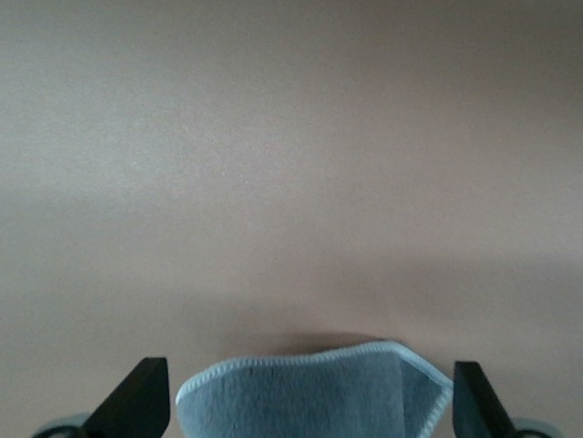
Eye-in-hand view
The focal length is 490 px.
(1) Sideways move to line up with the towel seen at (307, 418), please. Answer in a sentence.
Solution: The left/right displacement of the towel seen at (307, 418) relative to the tool tip is 6 millimeters to the left.
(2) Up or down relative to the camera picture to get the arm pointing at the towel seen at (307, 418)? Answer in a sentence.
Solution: To point right at the towel seen at (307, 418), the image-frame shift for the gripper is down.
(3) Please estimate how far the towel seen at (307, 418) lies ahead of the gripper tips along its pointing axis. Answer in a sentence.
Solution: Ignoring sideways offset, the towel seen at (307, 418) is ahead of the fingertips along the tool axis by 44 millimeters.
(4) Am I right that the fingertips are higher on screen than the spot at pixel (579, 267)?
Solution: No.
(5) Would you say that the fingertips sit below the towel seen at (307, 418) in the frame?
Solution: No.
